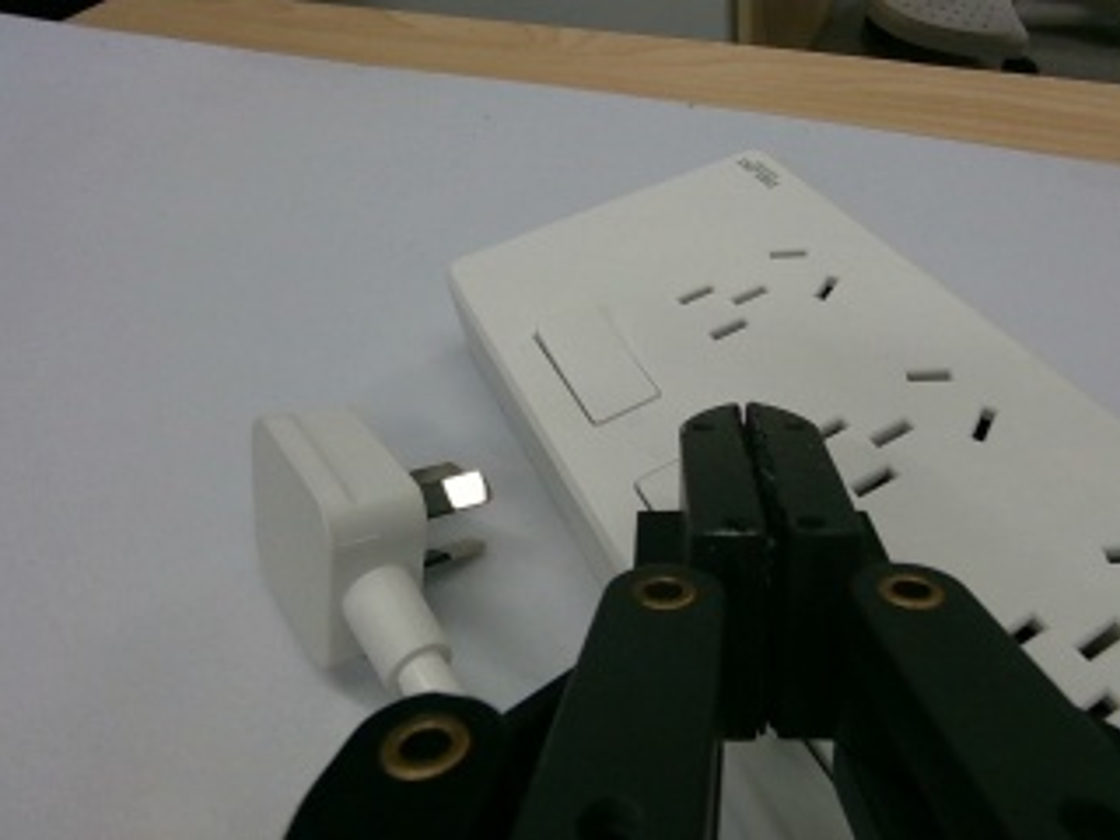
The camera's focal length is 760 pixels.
- Toward the white plug, does the flat rocker switch need to move up or down in the image?
= down
- left or right: which way does the flat rocker switch go to reach the white plug?
= left
